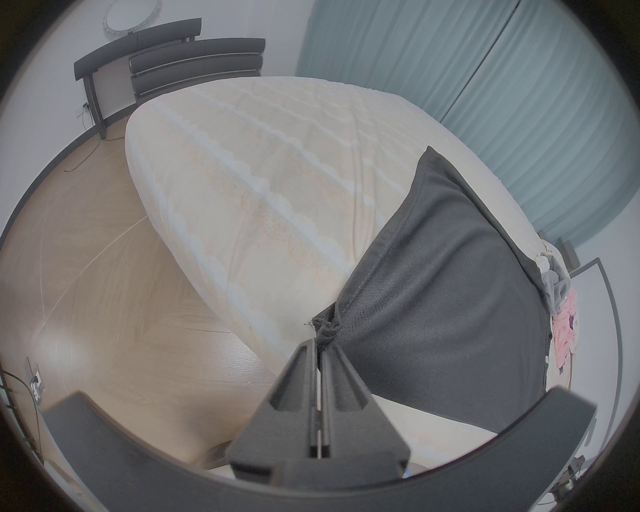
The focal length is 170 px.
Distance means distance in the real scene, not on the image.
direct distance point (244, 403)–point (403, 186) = 61.2 cm.
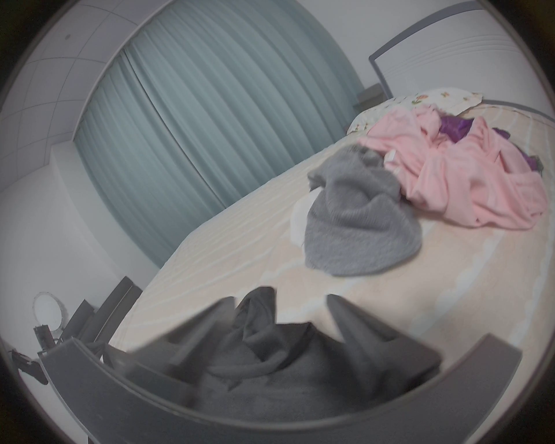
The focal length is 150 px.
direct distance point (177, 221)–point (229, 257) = 156.1 cm.
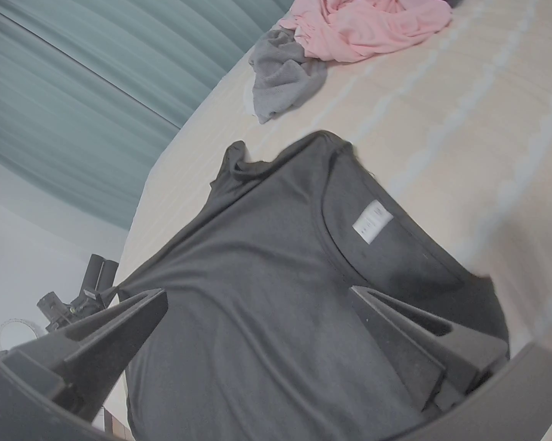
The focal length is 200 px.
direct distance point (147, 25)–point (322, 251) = 161.8 cm.
